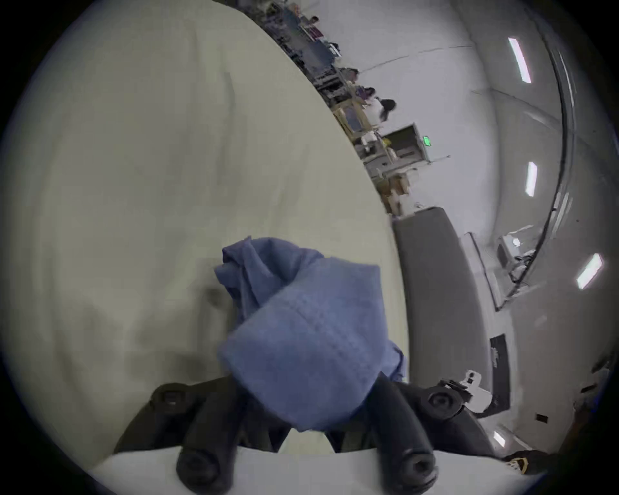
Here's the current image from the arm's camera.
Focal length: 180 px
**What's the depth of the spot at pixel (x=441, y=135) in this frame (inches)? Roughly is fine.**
Approximately 159 inches.

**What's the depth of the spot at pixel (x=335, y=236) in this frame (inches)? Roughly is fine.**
Approximately 16 inches.

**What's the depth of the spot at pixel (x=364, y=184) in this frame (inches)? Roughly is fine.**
Approximately 39 inches.

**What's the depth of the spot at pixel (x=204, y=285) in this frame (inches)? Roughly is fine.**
Approximately 6 inches.

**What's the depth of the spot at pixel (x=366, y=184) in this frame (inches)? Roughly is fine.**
Approximately 41 inches.

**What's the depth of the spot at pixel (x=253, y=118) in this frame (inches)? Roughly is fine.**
Approximately 10 inches.

